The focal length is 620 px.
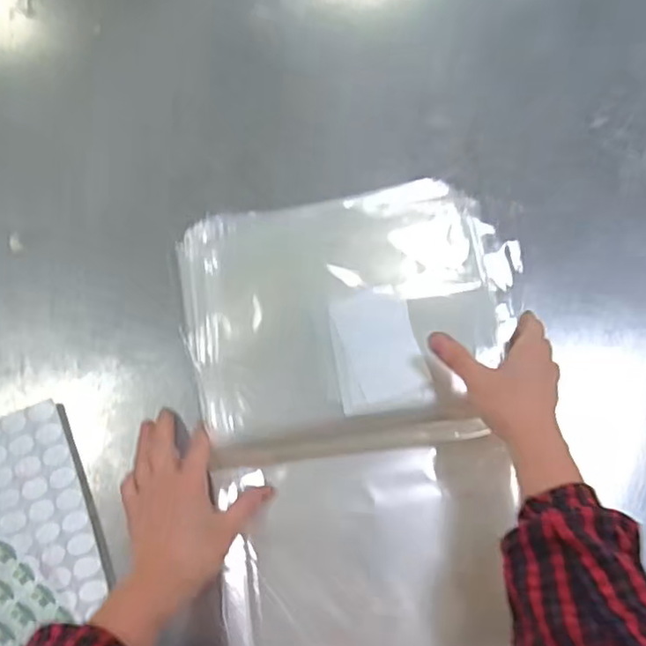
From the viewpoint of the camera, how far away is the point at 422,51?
0.67 m

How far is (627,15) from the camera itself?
2.278 ft

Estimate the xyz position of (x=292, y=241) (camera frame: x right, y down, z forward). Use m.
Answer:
(-0.026, -0.067, 0.595)

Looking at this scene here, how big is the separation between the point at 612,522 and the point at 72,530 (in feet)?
1.38

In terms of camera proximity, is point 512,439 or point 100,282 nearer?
point 512,439

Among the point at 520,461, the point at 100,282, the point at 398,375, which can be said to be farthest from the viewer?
the point at 100,282

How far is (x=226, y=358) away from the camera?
0.54 metres

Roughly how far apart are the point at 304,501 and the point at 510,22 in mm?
521

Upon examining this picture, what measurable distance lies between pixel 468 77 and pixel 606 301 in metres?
0.26

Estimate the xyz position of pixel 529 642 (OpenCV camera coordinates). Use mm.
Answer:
(124, 191, 333)

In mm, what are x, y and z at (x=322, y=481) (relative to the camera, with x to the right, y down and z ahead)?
(0, 136, 506)

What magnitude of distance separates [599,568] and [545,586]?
0.03 metres

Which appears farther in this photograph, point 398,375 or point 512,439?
point 398,375

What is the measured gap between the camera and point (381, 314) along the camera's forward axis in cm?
54.1

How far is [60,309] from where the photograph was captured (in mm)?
593

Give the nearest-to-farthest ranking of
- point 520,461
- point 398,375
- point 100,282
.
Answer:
point 520,461 → point 398,375 → point 100,282

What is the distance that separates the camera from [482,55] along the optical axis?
66.8 centimetres

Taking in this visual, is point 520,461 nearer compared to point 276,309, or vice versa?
point 520,461

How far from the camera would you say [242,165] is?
642 millimetres

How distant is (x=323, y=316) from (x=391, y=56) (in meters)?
0.29

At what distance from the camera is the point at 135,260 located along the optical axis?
598 mm

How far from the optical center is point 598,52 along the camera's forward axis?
2.211ft

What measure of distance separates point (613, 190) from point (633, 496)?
294mm
